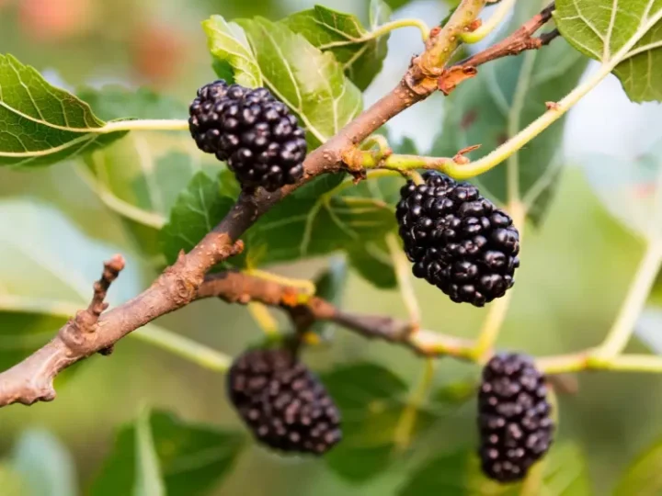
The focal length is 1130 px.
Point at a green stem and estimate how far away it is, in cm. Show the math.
Location: (184, 347)
Edge pixels: (134, 331), (229, 366)
Size in pixels = sqrt((229 - 134)**2 + (366 - 331)**2) = 101 px
True size ~ 2.0 cm
Distance from the camera = focal length * true size / size in pixels = 1130 * 2.0 / 101 = 22.4 cm
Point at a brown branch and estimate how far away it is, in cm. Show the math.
Location: (329, 312)
Edge pixels: (205, 279), (470, 351)
Size in pixels = sqrt((470 - 205)**2 + (351 - 279)**2) = 275 px
True size ~ 5.0 cm
Distance from the camera = focal length * true size / size in pixels = 1130 * 5.0 / 275 = 20.5 cm
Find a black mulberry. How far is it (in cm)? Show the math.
Location: (458, 239)
Edge pixels: (407, 182), (505, 293)
Size in pixels = sqrt((505 - 407)**2 + (293 - 182)**2) = 148 px
True size ~ 2.1 cm
Distance from the camera = focal length * true size / size in pixels = 1130 * 2.1 / 148 = 16.0 cm
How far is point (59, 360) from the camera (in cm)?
15.1
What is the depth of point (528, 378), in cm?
19.7
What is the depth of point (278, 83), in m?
0.171
